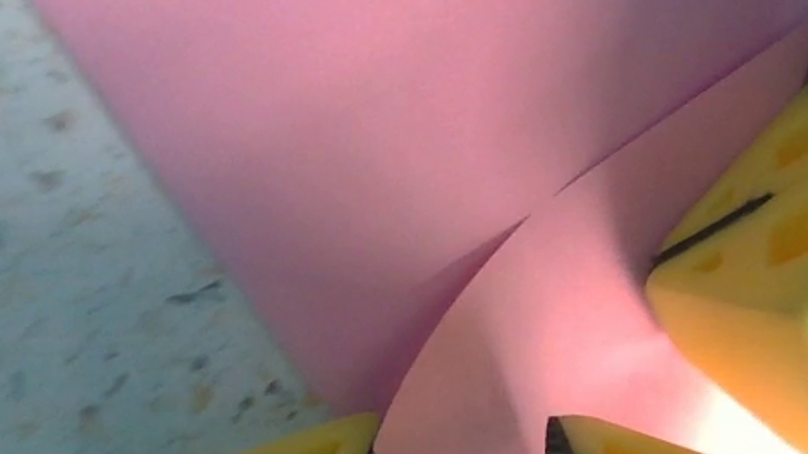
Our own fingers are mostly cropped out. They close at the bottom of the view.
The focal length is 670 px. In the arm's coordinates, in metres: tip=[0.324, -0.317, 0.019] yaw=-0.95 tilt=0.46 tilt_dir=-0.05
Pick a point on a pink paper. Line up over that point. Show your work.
Pink paper: pixel (368, 18)
Spot straight below the gripper: (461, 431)
Offset right in the picture ≈ -0.013 m
Offset up in the picture ≈ 0.059 m
Picture right, in the arm's axes = (cos(yaw), sin(yaw)) = (cos(-0.95), sin(-0.95)) = (0.582, -0.813)
Picture up, in the arm's axes = (-sin(yaw), cos(yaw)) = (0.813, 0.582)
Move = offset right × picture right + offset up × picture up = -0.013 × (0.582, -0.813) + 0.059 × (0.813, 0.582) = (0.040, 0.045) m
New position = tip + move = (0.324, -0.317) + (0.040, 0.045) = (0.364, -0.272) m
Length of the move = √(0.040² + 0.045²) = 0.060 m
Lined up already (within 0.02 m)? 0.060 ≥ 0.02, so no
